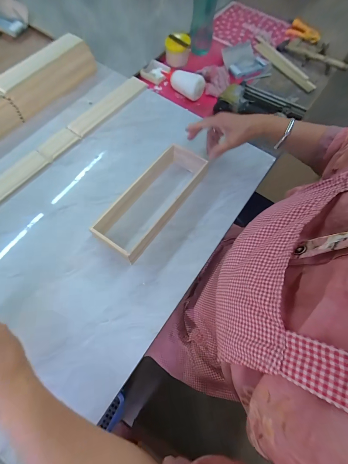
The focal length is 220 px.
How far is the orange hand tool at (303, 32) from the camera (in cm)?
81.0
